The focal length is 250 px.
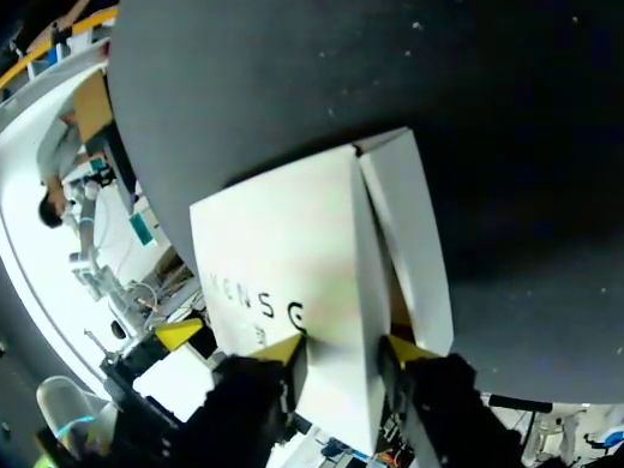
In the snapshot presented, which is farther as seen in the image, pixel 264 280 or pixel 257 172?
pixel 257 172

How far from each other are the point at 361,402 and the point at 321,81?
148mm

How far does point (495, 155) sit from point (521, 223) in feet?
0.106

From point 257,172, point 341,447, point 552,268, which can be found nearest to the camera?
point 552,268

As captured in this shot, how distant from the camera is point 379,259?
9.1cm

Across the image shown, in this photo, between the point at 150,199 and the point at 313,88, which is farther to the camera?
the point at 150,199

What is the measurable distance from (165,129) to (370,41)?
29.1cm

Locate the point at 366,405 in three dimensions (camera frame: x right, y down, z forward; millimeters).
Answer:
(21, 71, 86)

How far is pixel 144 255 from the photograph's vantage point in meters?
2.635

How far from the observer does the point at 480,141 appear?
0.249ft

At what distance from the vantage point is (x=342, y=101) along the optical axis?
107mm

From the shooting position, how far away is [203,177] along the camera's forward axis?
25.4 cm

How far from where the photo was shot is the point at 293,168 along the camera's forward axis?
100 mm

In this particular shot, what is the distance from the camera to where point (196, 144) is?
0.226 meters

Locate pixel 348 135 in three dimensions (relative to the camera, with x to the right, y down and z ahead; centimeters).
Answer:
(1.7, -4.9, 11.6)

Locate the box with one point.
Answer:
[288, 270]

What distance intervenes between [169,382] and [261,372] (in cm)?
368.7

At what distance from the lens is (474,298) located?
0.381 feet
